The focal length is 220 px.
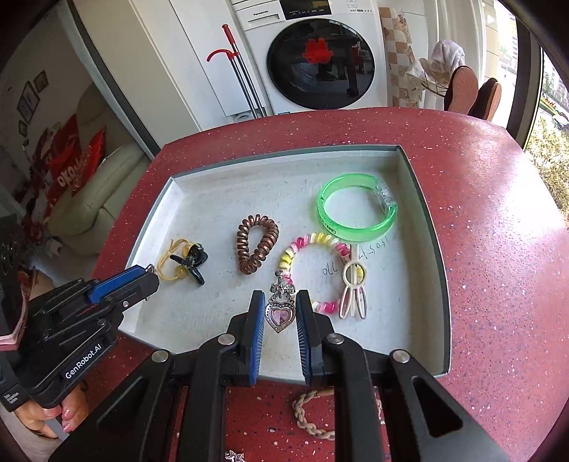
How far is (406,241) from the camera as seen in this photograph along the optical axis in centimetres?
16.7

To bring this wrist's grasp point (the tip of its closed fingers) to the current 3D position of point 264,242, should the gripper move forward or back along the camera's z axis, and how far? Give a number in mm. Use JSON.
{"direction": "forward", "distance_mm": 49}

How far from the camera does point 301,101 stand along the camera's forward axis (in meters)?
0.931

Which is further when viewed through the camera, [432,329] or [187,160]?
[187,160]

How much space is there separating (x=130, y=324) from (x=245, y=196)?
20.2 cm

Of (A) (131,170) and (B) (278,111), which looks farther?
(B) (278,111)

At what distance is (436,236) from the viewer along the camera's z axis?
0.129 metres

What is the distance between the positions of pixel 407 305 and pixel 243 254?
0.145 m

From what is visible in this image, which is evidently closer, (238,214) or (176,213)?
(238,214)

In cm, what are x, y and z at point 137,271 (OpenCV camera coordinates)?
(-12.7, 2.6, 16.8)

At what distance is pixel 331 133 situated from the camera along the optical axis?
0.927 feet

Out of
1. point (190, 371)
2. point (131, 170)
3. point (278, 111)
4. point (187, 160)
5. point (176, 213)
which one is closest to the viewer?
point (190, 371)

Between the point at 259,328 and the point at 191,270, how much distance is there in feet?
0.431

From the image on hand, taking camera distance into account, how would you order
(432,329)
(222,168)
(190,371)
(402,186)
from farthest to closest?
(222,168), (402,186), (432,329), (190,371)

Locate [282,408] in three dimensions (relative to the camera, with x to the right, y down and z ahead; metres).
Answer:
(0.003, 0.124, 0.129)

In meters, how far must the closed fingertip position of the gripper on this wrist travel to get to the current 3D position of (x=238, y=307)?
0.064

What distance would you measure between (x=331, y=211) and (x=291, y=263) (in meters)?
0.066

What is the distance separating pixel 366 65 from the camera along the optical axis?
692 mm

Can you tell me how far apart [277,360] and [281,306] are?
60 mm

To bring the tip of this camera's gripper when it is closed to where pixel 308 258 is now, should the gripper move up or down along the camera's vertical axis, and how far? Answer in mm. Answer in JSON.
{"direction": "up", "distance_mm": 23}

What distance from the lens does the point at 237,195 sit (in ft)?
0.831

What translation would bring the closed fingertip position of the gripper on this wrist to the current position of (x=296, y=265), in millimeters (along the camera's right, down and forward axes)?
(14, -18, 54)

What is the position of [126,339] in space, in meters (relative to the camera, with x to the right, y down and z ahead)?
(-0.181, 0.115, 0.194)

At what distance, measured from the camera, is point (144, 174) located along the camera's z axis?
15.39 inches

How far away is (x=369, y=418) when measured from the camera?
0.124 feet

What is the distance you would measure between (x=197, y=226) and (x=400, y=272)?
21.9 centimetres

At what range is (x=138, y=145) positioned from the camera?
897 mm
